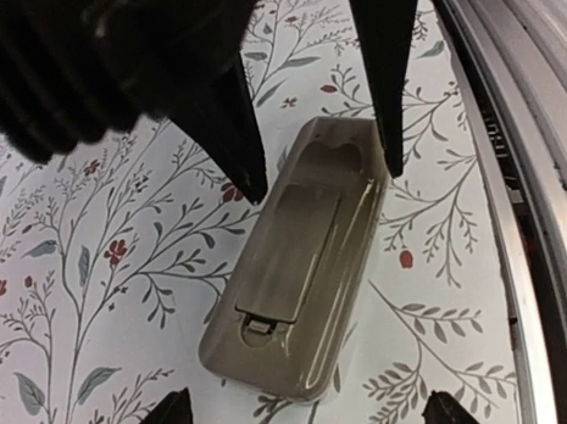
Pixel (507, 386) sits 0.118 metres from the camera.
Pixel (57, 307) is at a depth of 0.197 metres.
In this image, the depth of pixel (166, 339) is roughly 0.168 metres.
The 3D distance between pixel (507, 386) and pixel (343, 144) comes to 0.118 metres.
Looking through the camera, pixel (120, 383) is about 0.160 metres away.
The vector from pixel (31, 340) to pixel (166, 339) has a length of 0.088 metres.
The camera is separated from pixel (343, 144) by 0.177 metres.
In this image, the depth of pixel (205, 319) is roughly 0.170 metres.
